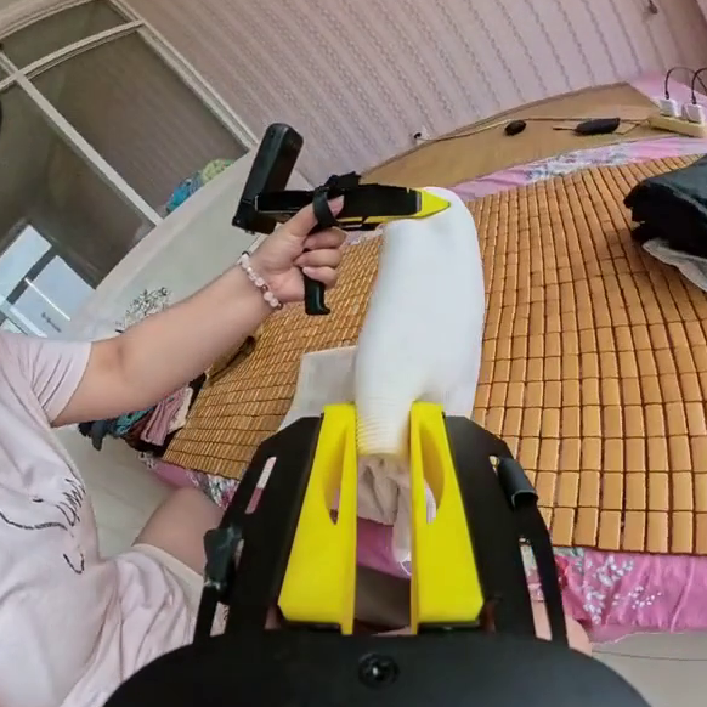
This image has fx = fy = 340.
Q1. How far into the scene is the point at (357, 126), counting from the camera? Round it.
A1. 196 centimeters

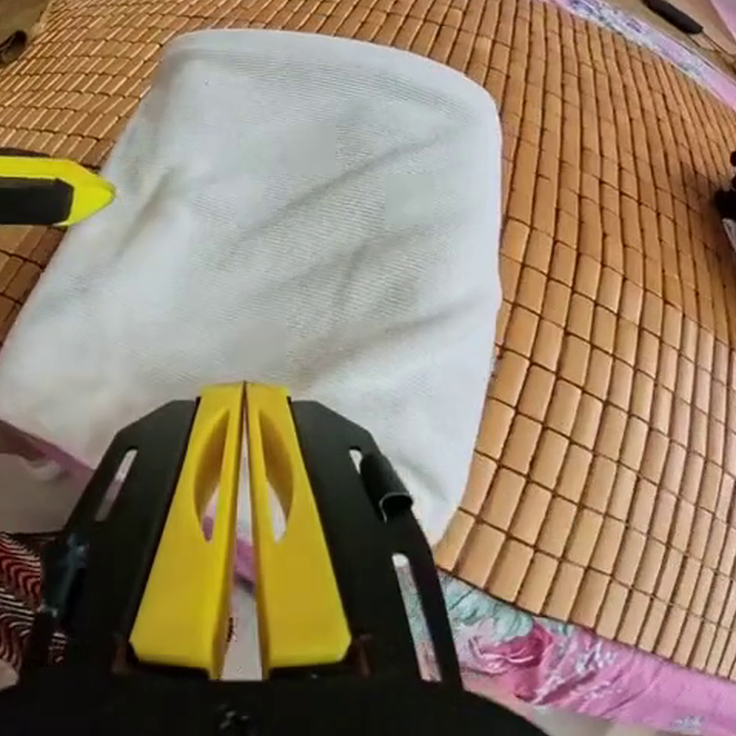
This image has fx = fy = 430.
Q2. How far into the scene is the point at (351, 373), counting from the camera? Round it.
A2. 23 centimeters

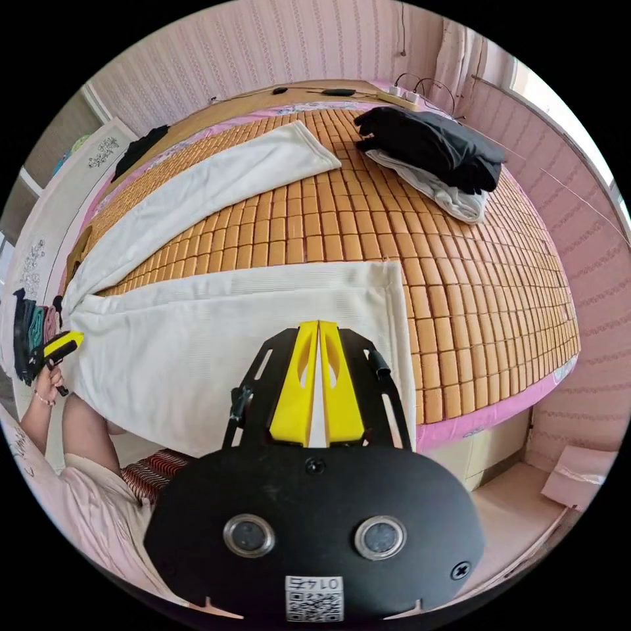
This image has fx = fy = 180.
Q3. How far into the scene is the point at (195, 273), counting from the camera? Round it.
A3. 26 centimeters

